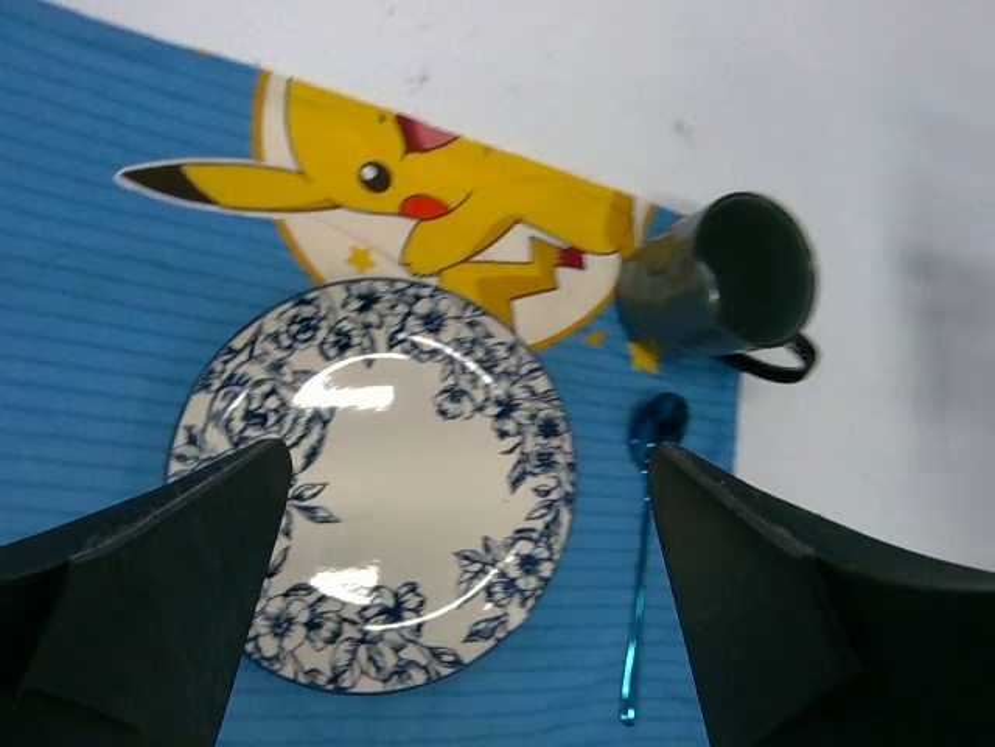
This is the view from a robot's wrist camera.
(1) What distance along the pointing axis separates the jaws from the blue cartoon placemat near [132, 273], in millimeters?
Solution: 151 millimeters
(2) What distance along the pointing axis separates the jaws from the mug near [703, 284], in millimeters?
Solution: 163 millimeters
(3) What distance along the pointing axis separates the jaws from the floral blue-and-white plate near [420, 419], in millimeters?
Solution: 119 millimeters
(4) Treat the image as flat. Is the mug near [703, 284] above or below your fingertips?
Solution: above
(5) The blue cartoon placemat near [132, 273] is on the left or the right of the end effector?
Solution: left
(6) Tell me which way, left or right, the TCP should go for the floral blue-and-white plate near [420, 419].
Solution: left
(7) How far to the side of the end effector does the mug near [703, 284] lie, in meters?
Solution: right by 0.117 meters
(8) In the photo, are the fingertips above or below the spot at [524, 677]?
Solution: above
